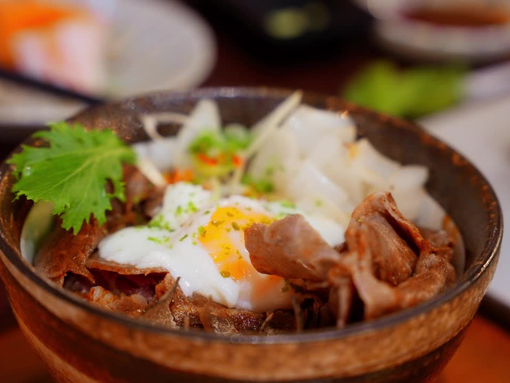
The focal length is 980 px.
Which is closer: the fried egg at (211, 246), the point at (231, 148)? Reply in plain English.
The fried egg at (211, 246) is in front.
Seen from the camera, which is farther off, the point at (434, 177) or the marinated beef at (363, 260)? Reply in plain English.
The point at (434, 177), it's more distant.
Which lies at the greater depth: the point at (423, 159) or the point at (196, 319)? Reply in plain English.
The point at (423, 159).
